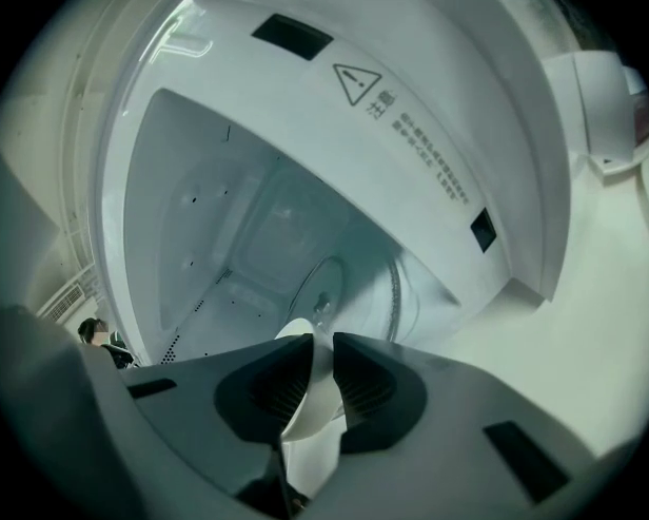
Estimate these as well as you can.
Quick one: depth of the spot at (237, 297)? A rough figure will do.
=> Roughly 13 inches.
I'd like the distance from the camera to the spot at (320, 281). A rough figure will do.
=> Roughly 11 inches from the viewpoint.
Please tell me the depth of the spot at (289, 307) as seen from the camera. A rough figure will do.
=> Somewhere near 14 inches.
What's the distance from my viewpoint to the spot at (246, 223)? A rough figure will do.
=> Roughly 11 inches from the viewpoint.
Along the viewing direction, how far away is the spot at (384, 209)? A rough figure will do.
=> It's about 2 inches away.
